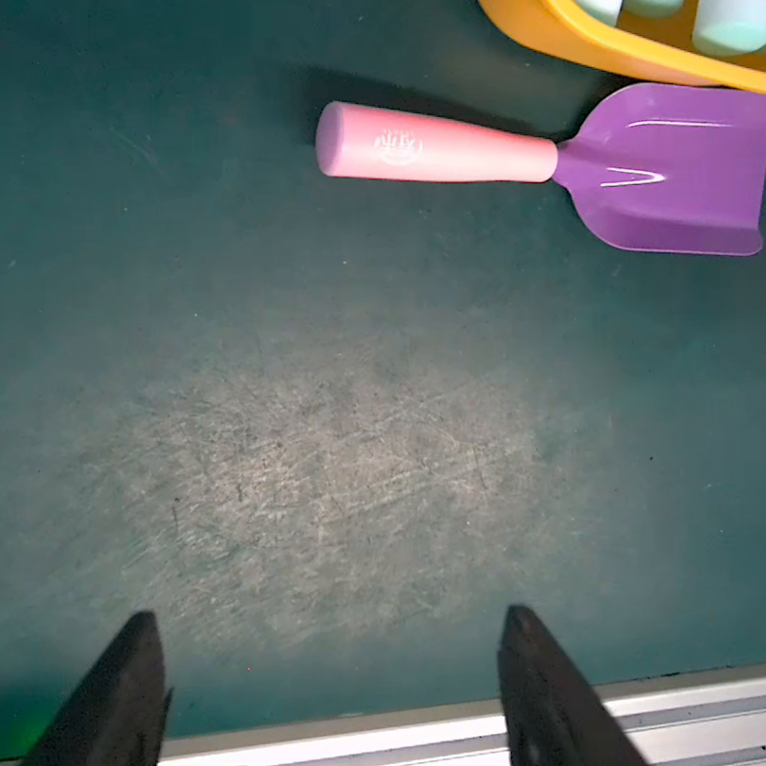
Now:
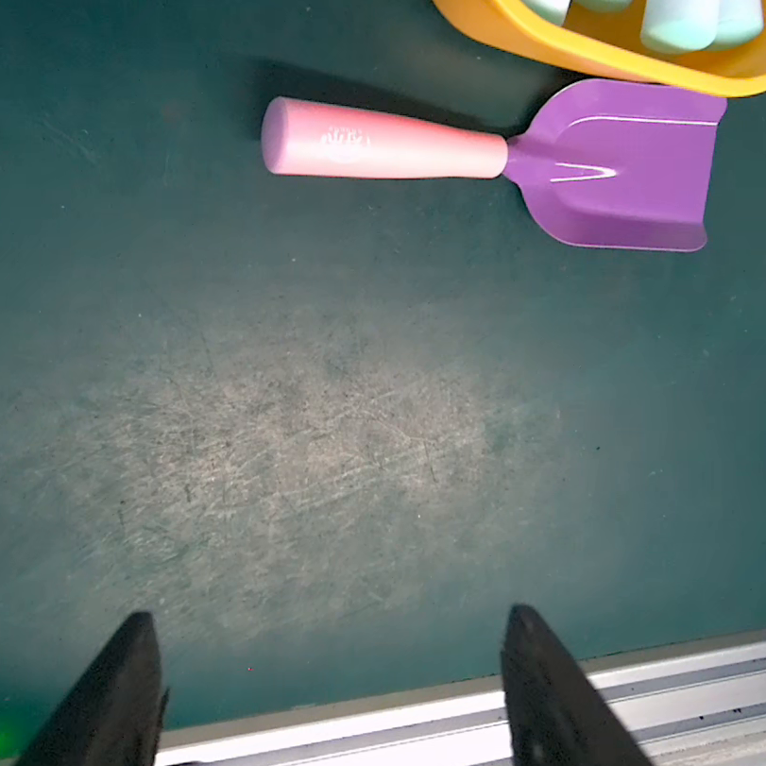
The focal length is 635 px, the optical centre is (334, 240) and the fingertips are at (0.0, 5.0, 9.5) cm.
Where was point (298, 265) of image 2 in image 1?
[349, 267]
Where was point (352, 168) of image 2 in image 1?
[405, 171]
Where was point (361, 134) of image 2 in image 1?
[413, 137]
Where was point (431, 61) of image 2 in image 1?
[481, 68]
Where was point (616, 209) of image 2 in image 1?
[667, 213]
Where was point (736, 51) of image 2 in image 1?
out of view
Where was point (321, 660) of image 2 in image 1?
[370, 668]
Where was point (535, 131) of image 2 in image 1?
[584, 136]
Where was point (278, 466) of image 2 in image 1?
[328, 467]
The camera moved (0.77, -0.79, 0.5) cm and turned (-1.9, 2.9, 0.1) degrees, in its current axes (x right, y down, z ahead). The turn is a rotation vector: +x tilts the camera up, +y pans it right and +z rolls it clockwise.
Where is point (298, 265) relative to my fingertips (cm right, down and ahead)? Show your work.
In image 1: (349, 267)
Lens distortion: small
Corrected for the turn = (349, 267) rotated by (1.9, -2.9, -0.1) degrees = (317, 246)
Disparity in x = 317 - 298 = 19 px
Pixels from centre = 317 - 334 = -17 px
Depth = (focal length · move right - pixels from centre · move ahead) / disparity = (635 · 0.77 - (-17) · 0.5) / 19 = (488.95 - (-8.5)) / 19 = 497.45 / 19 = 26.2 cm
Right of the camera = (x - centre x) · depth / focal length = (298 - 334) · 26.2 / 635 = -1.5 cm
Down from the camera = (y - centre y) · depth / focal length = (265 - 240) · 26.2 / 635 = 1.0 cm
Offset = (right, down, depth) - fingertips = (-1.5, 1.0, 26.2) - (0.0, 5.0, 9.5) = (-1.5, -4.0, 16.7) cm
Would closing now pinch that exact spot? no
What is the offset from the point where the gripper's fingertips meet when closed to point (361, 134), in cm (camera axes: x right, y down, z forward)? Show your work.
In image 1: (413, 137)
Lens distortion: small
Corrected for the turn = (413, 137) rotated by (1.9, -2.9, -0.1) degrees = (381, 116)
Disparity in x = 381 - 361 = 20 px
Pixels from centre = 381 - 334 = 47 px
Depth = (focal length · move right - pixels from centre · move ahead) / disparity = (635 · 0.77 - 47 · 0.5) / 20 = (488.95 - 23.5) / 20 = 465.45 / 20 = 23.3 cm
Right of the camera ≈ 1.0 cm
Down from the camera ≈ -3.6 cm
Offset = (right, down, depth) - fingertips = (1.0, -3.6, 23.3) - (0.0, 5.0, 9.5) = (1.0, -8.6, 13.8) cm
Would closing now pinch that exact spot? no
